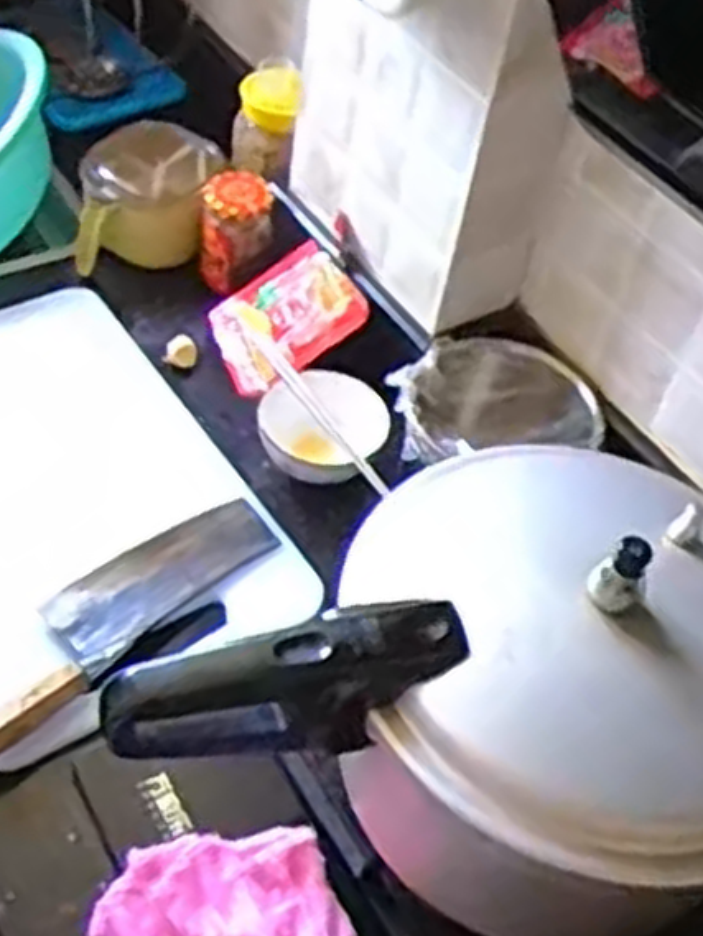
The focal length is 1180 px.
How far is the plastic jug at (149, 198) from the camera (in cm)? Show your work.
Opposite edges: (149, 119), (149, 269)
True size ≈ 15.1 cm
Size in the image = 269 − 119 = 150 px
Distance from the camera = focal length × true size ÷ size in the image = 1180 × 15.1 ÷ 150 = 118.8 cm
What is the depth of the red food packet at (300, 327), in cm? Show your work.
Opposite edges: (224, 364), (348, 275)
True size ≈ 14.1 cm
Size in the image = √((348 − 224)² + (364 − 275)²) = 153 px
Distance from the camera = focal length × true size ÷ size in the image = 1180 × 14.1 ÷ 153 = 108.7 cm
